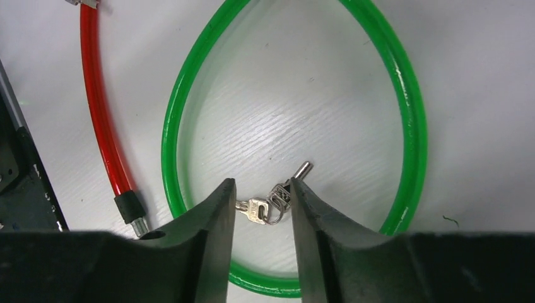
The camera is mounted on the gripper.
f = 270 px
### Is the pointing axis of your fingers within 3 cm of the key @ (255, 207)?
nope

### What is the projected distance from the fingertips to the key @ (255, 207) along the approach direction (cm)? Answer in a sentence.
Moving straight along its axis, the tool tip reaches the level of the key @ (255, 207) after 1.4 cm.

